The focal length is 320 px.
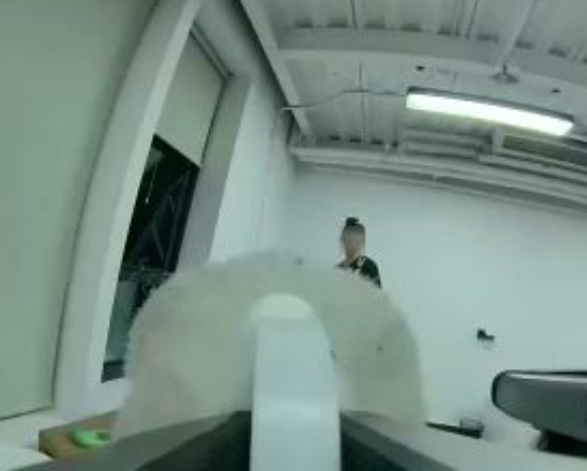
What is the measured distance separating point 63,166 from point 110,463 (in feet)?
4.66

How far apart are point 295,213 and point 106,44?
252.1 centimetres

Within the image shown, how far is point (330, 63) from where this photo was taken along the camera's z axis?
2414 mm

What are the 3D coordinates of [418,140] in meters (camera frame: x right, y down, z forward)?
(1.202, -0.929, 2.998)

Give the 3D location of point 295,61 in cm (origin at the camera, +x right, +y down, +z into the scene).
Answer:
(1.6, -135.4, 237.9)

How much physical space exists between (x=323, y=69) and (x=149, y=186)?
5.362ft

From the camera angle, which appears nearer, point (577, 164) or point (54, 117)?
point (54, 117)

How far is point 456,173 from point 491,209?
0.62 meters

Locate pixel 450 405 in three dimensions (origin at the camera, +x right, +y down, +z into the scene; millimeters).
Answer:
(1558, 1660, 2766)

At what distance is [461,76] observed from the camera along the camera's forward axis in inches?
85.61

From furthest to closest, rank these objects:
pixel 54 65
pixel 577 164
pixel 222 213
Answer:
pixel 577 164
pixel 222 213
pixel 54 65

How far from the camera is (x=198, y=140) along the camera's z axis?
6.880 feet

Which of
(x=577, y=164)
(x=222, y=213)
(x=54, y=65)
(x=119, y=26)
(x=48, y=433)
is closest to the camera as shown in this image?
(x=48, y=433)

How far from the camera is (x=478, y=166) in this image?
2.78m

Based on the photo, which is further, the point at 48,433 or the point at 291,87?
the point at 291,87

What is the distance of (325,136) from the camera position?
3.59 metres

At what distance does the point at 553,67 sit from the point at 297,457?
2.52 m

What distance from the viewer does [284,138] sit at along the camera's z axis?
3115mm

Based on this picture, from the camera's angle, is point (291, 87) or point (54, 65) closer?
point (54, 65)

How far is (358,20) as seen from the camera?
6.314 ft

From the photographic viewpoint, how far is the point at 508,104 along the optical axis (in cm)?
188.4

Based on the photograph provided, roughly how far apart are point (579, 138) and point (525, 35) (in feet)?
3.64

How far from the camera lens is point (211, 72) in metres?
2.09
